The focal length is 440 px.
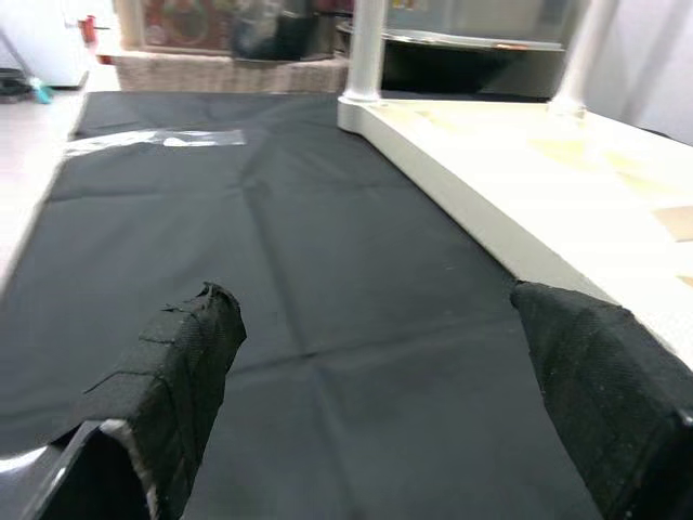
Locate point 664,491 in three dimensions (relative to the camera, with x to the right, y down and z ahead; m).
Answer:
(0.043, 0.032, 0.060)

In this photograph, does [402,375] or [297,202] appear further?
[297,202]

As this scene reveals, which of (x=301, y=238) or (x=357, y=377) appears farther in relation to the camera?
(x=301, y=238)

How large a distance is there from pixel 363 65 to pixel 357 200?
235 millimetres

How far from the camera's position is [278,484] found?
15.0cm

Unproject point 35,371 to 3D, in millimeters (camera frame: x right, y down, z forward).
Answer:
(-129, 46, 181)

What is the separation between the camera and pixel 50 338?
19.6 centimetres

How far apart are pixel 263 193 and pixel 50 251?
0.150m

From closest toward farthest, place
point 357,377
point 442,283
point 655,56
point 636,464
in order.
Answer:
point 636,464 < point 357,377 < point 442,283 < point 655,56

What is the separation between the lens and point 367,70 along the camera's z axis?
0.512 m

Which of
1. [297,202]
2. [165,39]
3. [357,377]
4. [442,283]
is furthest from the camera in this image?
[165,39]

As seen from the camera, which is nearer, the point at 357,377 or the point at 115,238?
the point at 357,377

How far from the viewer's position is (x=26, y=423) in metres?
0.161

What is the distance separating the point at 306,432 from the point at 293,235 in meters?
0.153

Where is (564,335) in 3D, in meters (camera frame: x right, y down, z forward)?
(0.041, 0.014, 0.084)

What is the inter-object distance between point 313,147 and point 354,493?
36.3 centimetres

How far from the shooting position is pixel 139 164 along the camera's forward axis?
14.59 inches

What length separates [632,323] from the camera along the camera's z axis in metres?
0.074

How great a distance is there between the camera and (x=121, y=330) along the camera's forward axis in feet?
0.671

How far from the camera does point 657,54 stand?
666mm

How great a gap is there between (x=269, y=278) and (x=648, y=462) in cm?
21.0

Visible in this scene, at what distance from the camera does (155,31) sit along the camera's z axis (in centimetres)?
89.3

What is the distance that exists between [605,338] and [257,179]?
33.0 cm
